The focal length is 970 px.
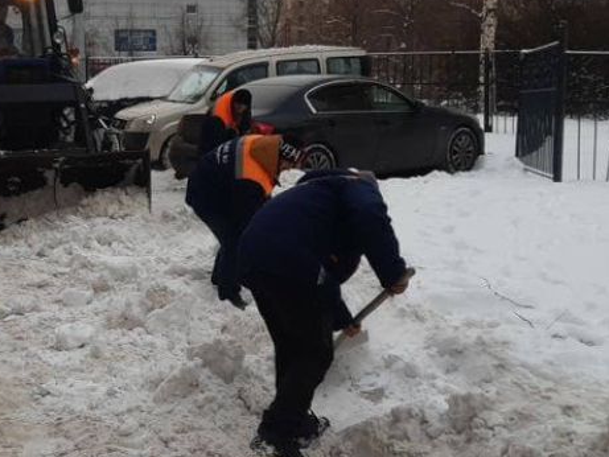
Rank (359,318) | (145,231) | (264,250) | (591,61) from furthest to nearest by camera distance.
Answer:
(591,61) > (145,231) > (359,318) > (264,250)

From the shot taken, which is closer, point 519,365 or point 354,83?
point 519,365

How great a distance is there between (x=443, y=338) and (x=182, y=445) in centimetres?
164

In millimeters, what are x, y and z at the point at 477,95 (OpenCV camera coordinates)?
(2844, -2219, 16552)

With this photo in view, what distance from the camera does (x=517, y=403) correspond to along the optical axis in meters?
4.59

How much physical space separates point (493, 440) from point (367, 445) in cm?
57

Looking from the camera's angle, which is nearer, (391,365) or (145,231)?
(391,365)

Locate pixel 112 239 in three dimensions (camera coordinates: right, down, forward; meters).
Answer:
(-1.72, 0.10, 8.60)

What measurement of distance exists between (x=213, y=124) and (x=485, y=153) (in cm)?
815

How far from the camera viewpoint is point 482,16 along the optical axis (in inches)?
749

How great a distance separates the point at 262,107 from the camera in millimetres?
11888

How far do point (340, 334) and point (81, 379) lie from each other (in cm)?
149

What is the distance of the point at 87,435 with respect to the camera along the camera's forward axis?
4.68m

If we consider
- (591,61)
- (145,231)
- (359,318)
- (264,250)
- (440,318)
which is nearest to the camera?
(264,250)

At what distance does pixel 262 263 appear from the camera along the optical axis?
4.11 meters

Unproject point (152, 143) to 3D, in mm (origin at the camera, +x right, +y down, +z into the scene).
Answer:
(-2077, -1167, 13082)

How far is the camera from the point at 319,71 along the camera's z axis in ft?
47.7

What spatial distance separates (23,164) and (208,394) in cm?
512

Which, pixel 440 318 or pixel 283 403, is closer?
pixel 283 403

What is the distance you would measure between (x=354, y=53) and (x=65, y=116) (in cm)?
567

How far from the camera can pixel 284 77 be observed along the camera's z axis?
12638 millimetres

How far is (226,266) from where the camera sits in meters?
6.44

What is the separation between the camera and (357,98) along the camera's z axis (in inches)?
488
